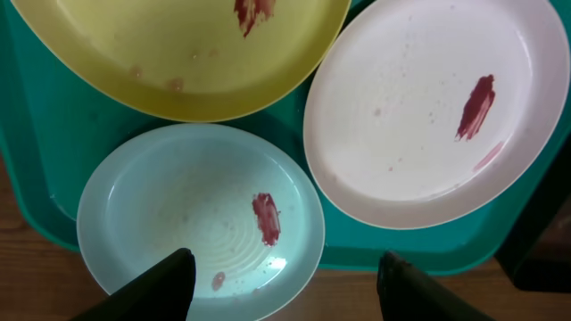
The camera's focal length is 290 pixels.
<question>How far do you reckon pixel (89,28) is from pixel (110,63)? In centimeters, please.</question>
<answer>~2.2 centimeters</answer>
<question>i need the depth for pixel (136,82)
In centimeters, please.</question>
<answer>~19.0 centimeters</answer>
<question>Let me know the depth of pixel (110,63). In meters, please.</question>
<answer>~0.184 meters</answer>
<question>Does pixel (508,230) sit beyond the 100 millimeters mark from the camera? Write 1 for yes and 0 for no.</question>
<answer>1</answer>
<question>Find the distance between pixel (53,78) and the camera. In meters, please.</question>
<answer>~0.192 meters</answer>
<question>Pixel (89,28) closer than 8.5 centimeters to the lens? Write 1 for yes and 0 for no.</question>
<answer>0</answer>
